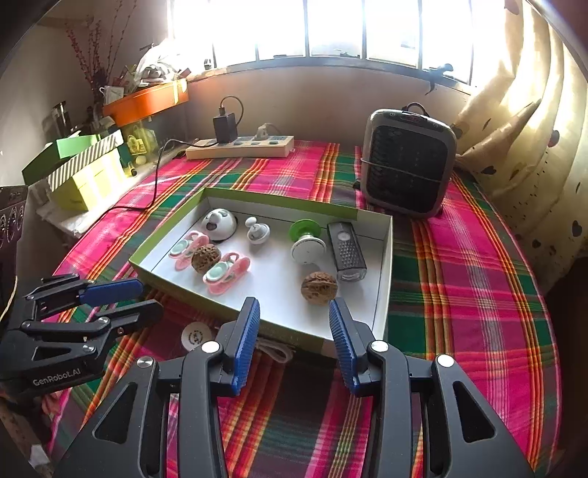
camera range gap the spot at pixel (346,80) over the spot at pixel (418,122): 8.7 inches
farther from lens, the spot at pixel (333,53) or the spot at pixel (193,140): The spot at pixel (193,140)
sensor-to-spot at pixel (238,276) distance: 8.2 inches
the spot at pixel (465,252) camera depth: 8.7 inches
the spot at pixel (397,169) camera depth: 9.2 inches
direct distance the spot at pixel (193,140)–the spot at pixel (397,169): 25.0 inches
